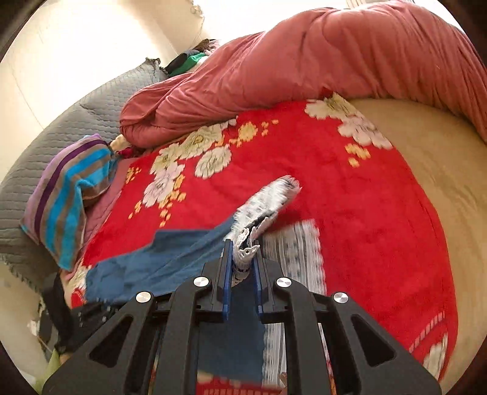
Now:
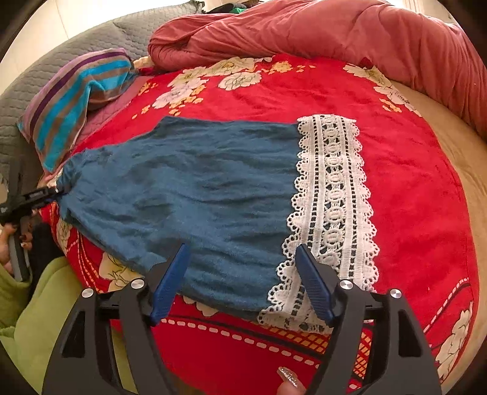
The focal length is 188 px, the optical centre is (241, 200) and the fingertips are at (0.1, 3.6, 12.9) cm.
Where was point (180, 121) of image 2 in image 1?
[172, 234]
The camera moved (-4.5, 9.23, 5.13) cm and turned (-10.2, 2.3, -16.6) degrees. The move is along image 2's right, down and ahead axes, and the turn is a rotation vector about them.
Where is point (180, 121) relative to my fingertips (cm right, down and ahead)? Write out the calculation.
Same point in image 1: (172, 234)
Lens distortion: too large to triangulate
Depth by eye ~ 27.0 cm
Right of the camera ~ -9.7 cm
Down from the camera ~ -12.7 cm
From the fingertips = (right, down, depth) - fingertips = (-9.7, -12.7, 27.0) - (0.1, 3.6, 12.9) = (-9.8, -16.3, 14.1) cm
Between the fingers? no
